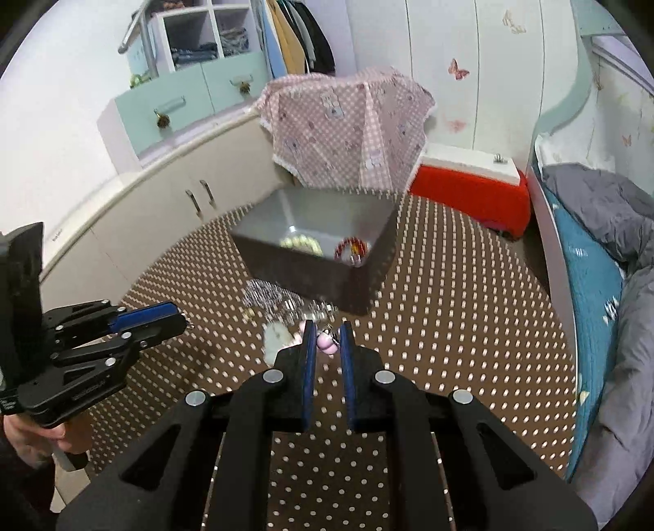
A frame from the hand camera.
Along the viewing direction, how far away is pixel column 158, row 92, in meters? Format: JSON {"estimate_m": 0.566}
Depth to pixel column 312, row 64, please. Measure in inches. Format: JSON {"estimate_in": 40.9}
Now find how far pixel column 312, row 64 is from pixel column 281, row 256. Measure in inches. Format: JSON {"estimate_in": 53.3}
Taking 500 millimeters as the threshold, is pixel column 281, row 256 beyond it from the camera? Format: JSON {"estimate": false}
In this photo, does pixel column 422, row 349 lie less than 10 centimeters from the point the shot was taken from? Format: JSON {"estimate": false}
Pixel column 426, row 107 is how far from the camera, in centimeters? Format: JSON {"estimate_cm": 106.9}
